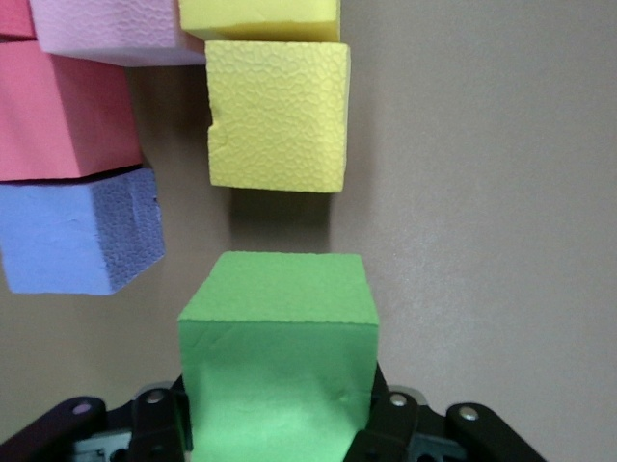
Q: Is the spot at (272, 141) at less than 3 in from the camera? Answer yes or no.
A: No.
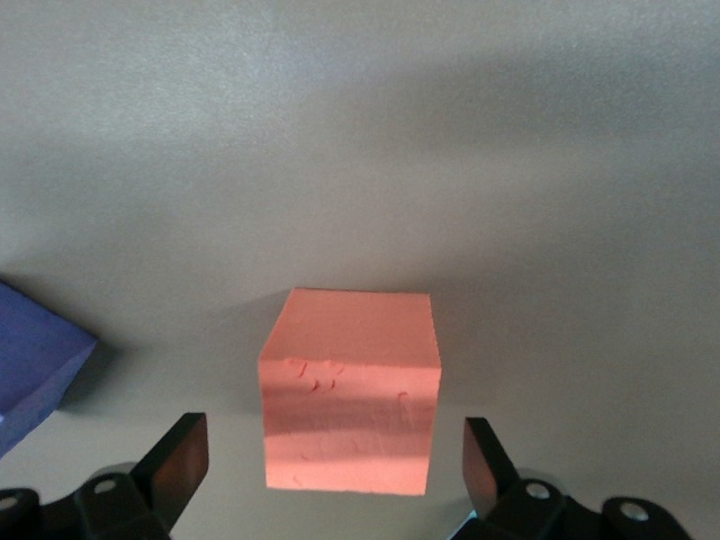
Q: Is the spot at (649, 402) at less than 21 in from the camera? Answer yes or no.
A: Yes.
